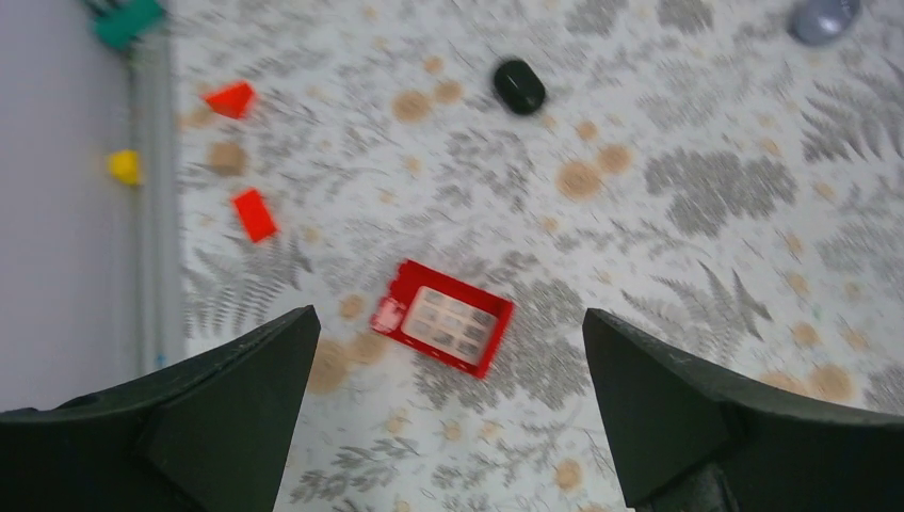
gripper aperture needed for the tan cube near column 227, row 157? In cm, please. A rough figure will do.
around 4 centimetres

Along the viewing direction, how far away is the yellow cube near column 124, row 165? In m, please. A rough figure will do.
around 0.49 metres

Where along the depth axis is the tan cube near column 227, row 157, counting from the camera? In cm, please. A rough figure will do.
around 45 centimetres

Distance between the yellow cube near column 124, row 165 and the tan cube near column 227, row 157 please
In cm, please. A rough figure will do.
around 14 centimetres

